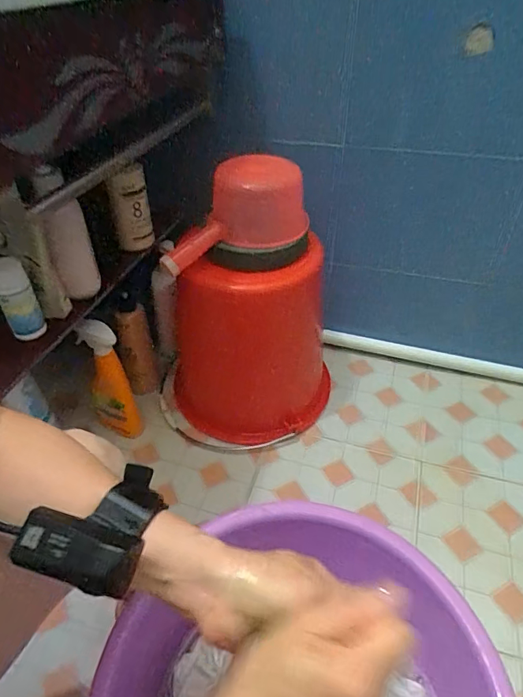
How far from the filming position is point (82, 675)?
2.109ft

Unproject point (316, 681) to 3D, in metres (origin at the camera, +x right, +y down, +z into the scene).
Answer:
(0.028, 0.168, 0.229)

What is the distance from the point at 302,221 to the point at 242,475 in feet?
1.625

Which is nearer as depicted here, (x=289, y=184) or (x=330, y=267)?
(x=289, y=184)

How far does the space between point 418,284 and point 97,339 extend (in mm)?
667

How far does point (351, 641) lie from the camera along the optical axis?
23.9 cm

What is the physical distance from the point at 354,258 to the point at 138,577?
0.814m

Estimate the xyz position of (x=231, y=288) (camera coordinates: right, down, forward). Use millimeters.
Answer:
(-50, -98, 747)

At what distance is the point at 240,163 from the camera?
732 millimetres

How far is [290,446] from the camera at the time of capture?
0.926 m

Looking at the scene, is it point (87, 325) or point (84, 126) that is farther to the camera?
point (87, 325)

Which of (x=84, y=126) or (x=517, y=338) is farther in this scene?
(x=517, y=338)

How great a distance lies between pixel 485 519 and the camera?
81.2 centimetres

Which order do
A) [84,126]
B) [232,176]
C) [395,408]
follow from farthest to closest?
[395,408]
[232,176]
[84,126]

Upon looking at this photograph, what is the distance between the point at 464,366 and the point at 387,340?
0.188 meters

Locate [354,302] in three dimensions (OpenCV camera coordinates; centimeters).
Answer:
(22.4, -11.0, 109.3)

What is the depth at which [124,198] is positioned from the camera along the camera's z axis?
77.1 cm

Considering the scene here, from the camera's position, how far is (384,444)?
36.85 inches

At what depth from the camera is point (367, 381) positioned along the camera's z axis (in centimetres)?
106.6

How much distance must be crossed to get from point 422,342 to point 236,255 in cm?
58.8

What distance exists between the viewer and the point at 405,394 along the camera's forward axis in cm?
103.2

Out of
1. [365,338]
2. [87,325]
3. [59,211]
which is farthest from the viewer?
[365,338]

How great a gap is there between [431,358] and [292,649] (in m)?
0.942
